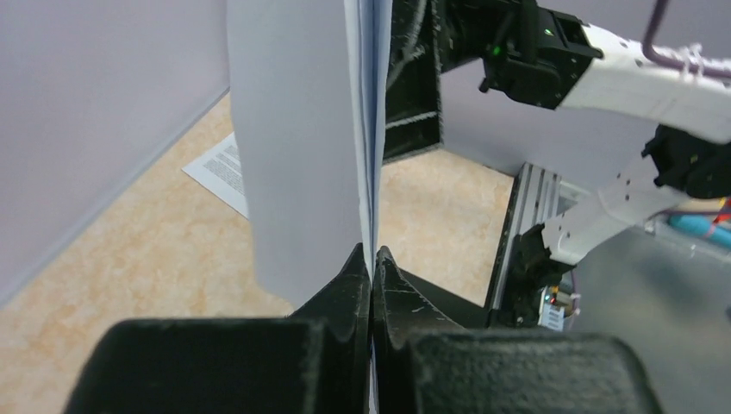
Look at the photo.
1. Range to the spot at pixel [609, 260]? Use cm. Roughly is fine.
77 centimeters from the camera.
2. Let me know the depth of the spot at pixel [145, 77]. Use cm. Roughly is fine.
Estimated at 67 centimeters.
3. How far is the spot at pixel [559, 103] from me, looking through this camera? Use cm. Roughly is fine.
Around 33 centimeters.
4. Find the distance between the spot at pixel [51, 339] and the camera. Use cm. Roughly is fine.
About 55 centimeters from the camera.
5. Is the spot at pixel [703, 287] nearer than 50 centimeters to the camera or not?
Nope
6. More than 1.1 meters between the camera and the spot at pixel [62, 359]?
Nope
